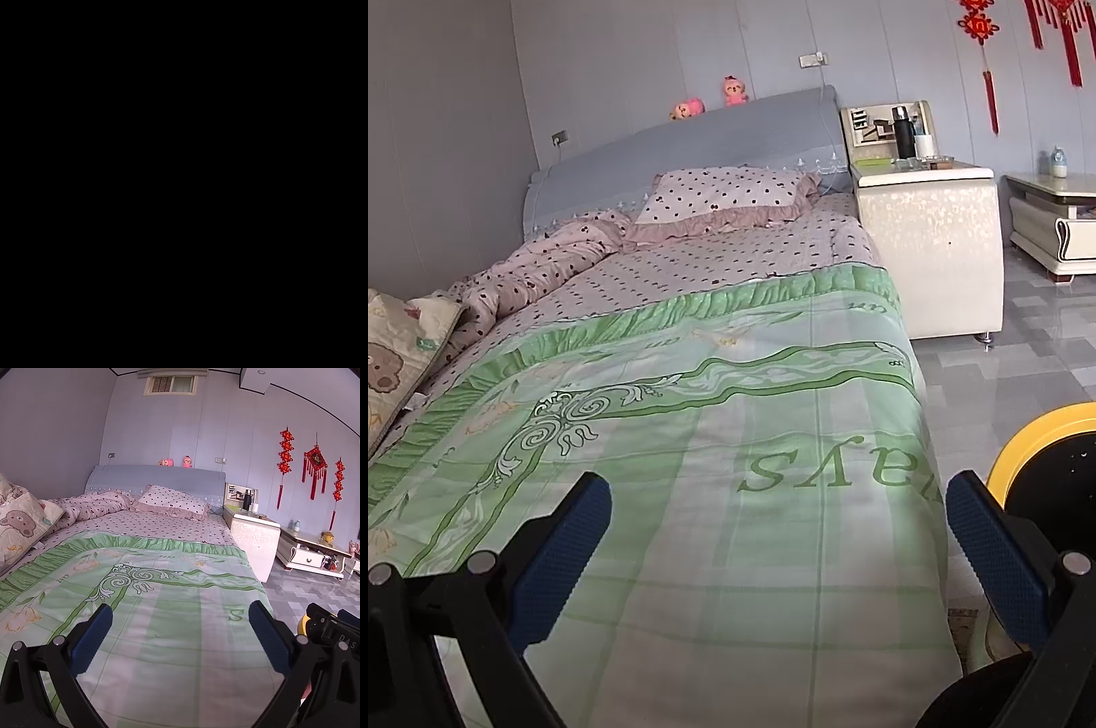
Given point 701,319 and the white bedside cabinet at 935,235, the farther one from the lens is the white bedside cabinet at 935,235.
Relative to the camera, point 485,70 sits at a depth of 185.6 centimeters.
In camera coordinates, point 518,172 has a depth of 232.0 centimeters.
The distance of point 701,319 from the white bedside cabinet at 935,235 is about 82.1 centimeters.
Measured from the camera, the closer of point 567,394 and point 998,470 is point 998,470.
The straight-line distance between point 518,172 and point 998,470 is 296.8 centimeters.
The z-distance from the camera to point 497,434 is 59.7 centimeters.
